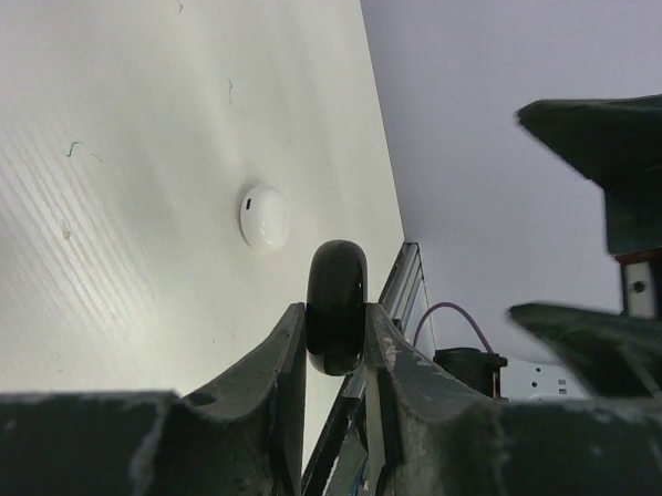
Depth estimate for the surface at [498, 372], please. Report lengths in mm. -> 489 millimetres.
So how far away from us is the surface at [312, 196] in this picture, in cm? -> 41.7 centimetres.
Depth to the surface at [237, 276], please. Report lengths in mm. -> 301 millimetres.
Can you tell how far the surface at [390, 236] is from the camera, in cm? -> 65.5 centimetres.
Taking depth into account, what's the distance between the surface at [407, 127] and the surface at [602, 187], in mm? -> 516 millimetres.
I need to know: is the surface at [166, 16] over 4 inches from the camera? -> Yes.
